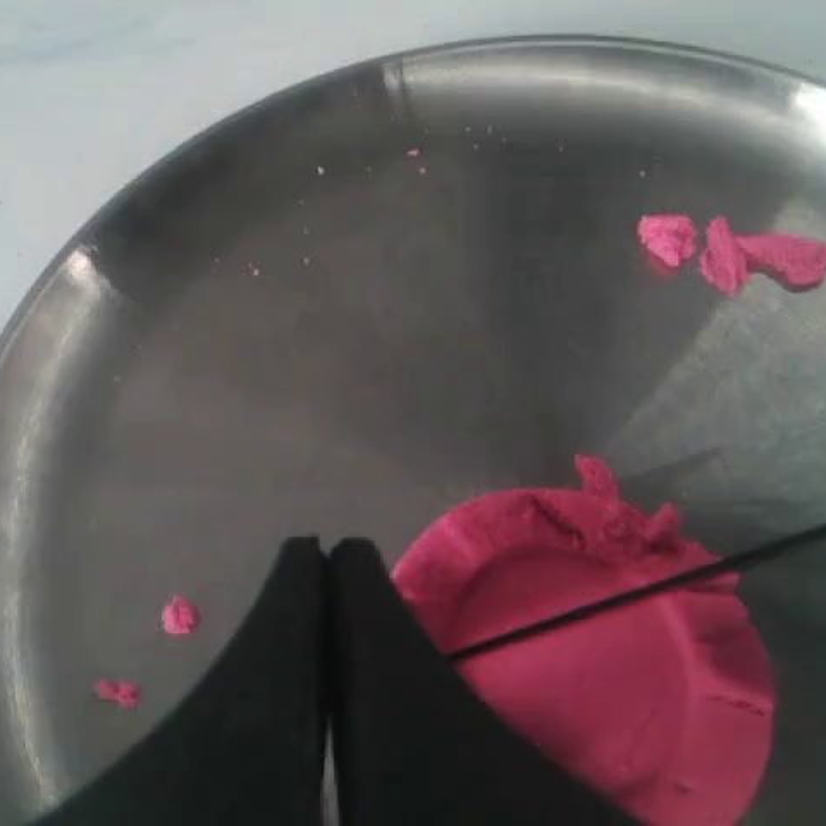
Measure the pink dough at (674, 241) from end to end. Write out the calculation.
Actual span ≈ 1.3 cm
Edge pixels: (641, 241), (694, 241)
Apparent span = 694 − 641 = 53 px
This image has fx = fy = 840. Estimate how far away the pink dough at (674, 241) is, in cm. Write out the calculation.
Distance from the camera = focal length × actual span / apparent span = 840 × 1.3 / 53 = 20.6 cm
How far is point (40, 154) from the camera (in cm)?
25.6
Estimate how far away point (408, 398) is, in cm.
19.8
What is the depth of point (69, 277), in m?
0.208
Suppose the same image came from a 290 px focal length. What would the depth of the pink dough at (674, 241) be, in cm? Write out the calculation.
Distance from the camera = focal length × actual span / apparent span = 290 × 1.3 / 53 = 7.1 cm
